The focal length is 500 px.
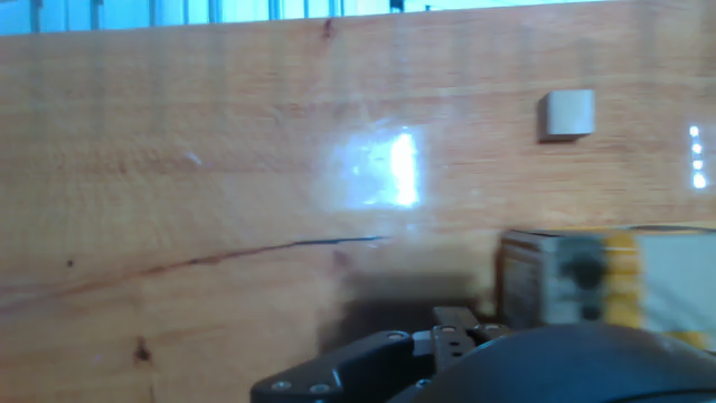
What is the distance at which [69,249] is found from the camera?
0.378m

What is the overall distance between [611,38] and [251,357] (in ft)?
1.163

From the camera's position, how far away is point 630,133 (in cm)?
37.3

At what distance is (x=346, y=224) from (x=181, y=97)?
154 mm

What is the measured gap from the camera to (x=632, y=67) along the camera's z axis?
37.3 centimetres

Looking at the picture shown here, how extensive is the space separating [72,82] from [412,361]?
0.361 meters

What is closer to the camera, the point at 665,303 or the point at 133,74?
the point at 665,303

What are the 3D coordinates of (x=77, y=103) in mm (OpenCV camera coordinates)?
(-214, -75, 379)

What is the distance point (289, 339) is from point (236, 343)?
3.9 cm

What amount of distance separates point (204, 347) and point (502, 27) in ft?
1.062

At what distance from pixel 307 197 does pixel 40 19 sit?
0.243 metres

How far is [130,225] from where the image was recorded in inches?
14.87

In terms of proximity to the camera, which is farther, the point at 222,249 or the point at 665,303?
the point at 222,249

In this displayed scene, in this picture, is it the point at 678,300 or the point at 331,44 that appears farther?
the point at 331,44

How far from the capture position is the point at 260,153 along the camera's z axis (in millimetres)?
377

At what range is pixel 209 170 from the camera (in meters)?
0.377

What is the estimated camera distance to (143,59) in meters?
0.378

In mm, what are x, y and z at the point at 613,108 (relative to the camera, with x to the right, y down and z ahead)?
(182, -70, 373)

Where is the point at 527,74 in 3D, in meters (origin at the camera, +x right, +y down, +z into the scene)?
(0.120, -0.095, 0.374)

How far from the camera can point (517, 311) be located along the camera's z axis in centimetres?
31.8

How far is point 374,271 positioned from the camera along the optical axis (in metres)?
0.375
